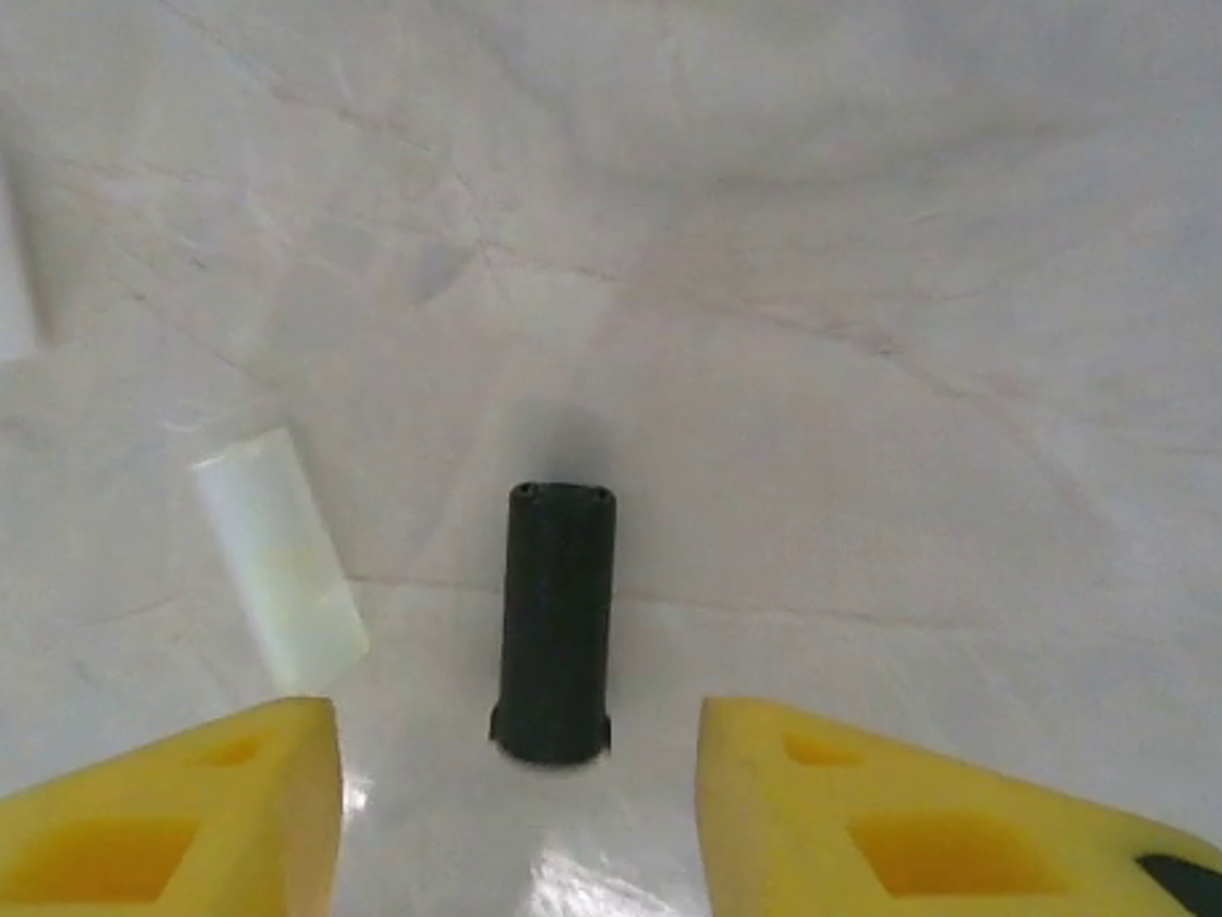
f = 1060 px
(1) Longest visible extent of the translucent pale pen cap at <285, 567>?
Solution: ~0.039 meters
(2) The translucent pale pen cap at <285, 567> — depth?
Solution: ~0.161 meters
